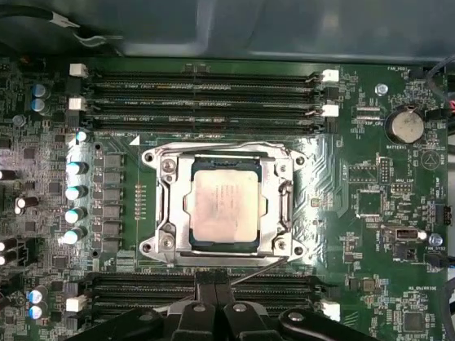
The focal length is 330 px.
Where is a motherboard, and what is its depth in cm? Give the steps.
Location: (144, 171)
Opposite edges: (3, 203), (449, 209)
Apparent size = √((449 − 3)² + (209 − 203)²) = 446 px
Real size ≈ 27.7 cm
Depth = focal length × real size ÷ apparent size = 330 × 27.7 ÷ 446 = 20.5 cm
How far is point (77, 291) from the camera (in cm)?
18.0
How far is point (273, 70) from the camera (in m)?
0.20
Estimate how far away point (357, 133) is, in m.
0.20
